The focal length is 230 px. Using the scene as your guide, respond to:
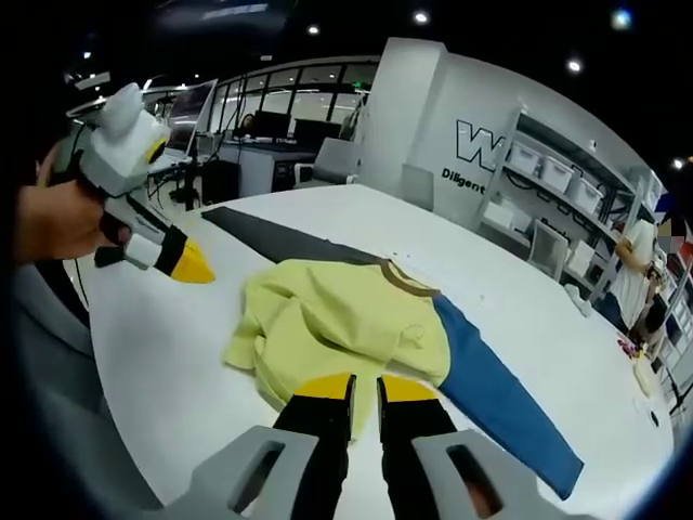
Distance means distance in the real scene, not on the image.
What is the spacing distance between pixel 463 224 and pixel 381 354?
2.498 meters

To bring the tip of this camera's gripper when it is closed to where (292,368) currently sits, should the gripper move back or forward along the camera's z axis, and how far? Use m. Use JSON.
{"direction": "forward", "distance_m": 0.076}

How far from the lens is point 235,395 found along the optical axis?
0.574 feet

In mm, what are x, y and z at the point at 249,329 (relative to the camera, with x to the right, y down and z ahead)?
(-125, 65, 232)

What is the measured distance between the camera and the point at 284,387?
0.592ft

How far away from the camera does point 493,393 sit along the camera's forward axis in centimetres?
24.1

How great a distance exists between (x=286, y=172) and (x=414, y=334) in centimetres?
210.4

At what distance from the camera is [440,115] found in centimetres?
202.5

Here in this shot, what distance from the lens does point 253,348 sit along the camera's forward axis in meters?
0.222

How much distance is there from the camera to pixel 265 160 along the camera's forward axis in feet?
5.901

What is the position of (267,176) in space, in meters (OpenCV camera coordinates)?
(-0.846, -0.883, 1.849)

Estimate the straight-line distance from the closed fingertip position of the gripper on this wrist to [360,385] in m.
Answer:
0.116

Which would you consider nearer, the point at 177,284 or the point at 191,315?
the point at 191,315

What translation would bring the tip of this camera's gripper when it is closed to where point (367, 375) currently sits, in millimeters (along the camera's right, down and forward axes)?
(-3, 58, 105)

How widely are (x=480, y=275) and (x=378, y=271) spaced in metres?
0.316

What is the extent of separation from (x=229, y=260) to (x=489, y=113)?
274.7cm

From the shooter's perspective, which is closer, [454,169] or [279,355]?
[279,355]

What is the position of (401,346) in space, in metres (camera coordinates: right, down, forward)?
(0.047, 0.086, 0.252)

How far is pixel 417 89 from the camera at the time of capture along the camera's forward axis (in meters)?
1.797

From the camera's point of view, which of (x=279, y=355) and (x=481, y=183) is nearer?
(x=279, y=355)

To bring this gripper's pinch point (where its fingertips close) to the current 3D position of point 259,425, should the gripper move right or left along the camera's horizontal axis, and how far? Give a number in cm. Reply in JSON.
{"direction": "left", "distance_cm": 10.3}

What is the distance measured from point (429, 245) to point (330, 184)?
1736 millimetres

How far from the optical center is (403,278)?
422 mm

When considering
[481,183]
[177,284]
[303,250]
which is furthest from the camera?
[481,183]

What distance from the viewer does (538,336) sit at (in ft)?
1.246

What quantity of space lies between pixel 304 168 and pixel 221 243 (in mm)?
1916

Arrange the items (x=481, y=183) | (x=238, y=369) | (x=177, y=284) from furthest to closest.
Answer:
(x=481, y=183)
(x=177, y=284)
(x=238, y=369)
